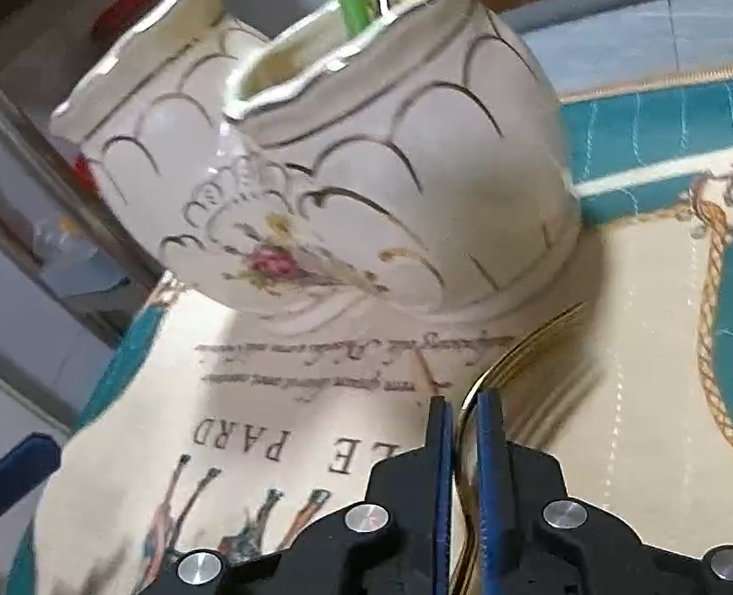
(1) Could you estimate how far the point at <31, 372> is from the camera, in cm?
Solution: 72.2 centimeters
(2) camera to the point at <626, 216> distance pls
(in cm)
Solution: 16.2 centimeters
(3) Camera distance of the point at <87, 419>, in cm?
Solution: 30.7 centimeters
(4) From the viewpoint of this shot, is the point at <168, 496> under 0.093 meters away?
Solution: no
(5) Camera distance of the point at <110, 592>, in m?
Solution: 0.197 meters
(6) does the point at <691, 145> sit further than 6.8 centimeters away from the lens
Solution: yes
